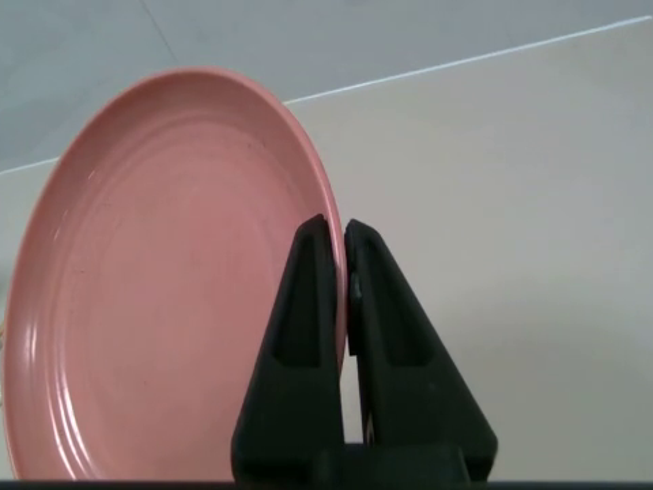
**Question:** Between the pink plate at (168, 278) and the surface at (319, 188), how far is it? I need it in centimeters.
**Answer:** 7.6cm

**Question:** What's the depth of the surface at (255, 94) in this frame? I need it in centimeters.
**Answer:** 13.0cm

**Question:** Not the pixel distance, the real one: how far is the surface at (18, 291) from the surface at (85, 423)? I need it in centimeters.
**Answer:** 6.0cm

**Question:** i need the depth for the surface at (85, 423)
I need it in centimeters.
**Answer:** 16.1cm

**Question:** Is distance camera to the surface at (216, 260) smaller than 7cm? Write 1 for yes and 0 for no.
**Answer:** 0

